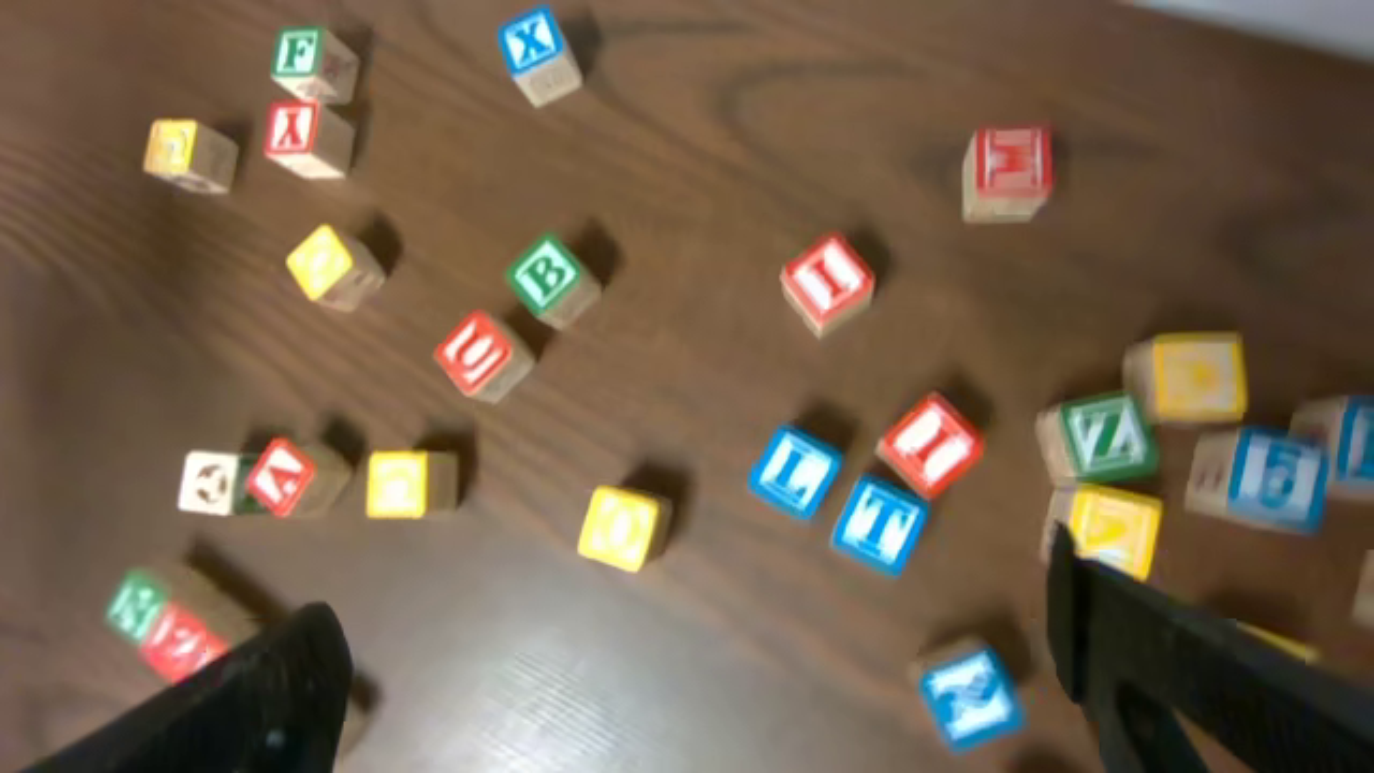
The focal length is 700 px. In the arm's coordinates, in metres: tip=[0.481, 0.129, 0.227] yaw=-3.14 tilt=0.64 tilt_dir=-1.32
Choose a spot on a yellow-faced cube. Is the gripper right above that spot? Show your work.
Yellow-faced cube: pixel (627, 514)
Spot straight below the gripper: (771, 553)
Error right in the picture: about -0.060 m
Error up in the picture: about 0.017 m
Picture right, in the arm's axes = (cos(yaw), sin(yaw)) = (cos(-3.14), sin(-3.14)) = (-1.000, -0.002)
Picture up, in the arm's axes = (-sin(yaw), cos(yaw)) = (0.002, -1.000)
Move = error right * picture right + error up * picture up = -0.060 * (-1.000, -0.002) + 0.017 * (0.002, -1.000) = (0.060, -0.017) m
Goal = tip + move = (0.481, 0.129) + (0.060, -0.017) = (0.541, 0.112) m
Length of the move = sqrt(0.060^2 + (-0.017)^2) = 0.062 m
Lined up (within 0.02 m)? 0.062 >= 0.02, so no
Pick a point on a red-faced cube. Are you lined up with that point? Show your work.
Red-faced cube: pixel (932, 443)
Spot straight below the gripper: (771, 553)
Error right in the picture: about 0.067 m
Error up in the picture: about 0.046 m
Picture right, in the arm's axes = (cos(yaw), sin(yaw)) = (cos(-3.14), sin(-3.14)) = (-1.000, -0.002)
Picture up, in the arm's axes = (-sin(yaw), cos(yaw)) = (0.002, -1.000)
Move = error right * picture right + error up * picture up = 0.067 * (-1.000, -0.002) + 0.046 * (0.002, -1.000) = (-0.067, -0.046) m
Goal = tip + move = (0.481, 0.129) + (-0.067, -0.046) = (0.414, 0.083) m
Length of the move = sqrt((-0.067)^2 + (-0.046)^2) = 0.081 m
Lined up (within 0.02 m)? 0.081 >= 0.02, so no
